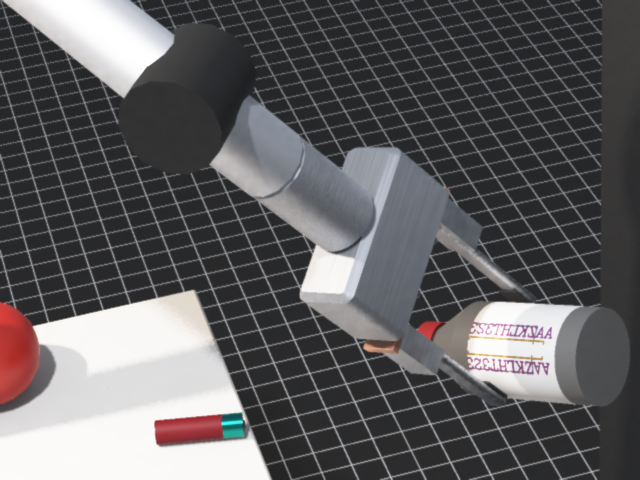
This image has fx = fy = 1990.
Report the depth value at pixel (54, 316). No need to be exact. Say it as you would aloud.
two hundred seventy-four centimetres
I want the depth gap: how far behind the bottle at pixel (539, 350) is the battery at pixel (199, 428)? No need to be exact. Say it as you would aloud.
twenty-seven centimetres
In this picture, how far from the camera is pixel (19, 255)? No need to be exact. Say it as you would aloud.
two hundred eighty-seven centimetres
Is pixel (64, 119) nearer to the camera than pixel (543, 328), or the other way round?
pixel (543, 328)
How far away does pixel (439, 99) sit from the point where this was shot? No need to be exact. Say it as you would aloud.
three hundred fourteen centimetres
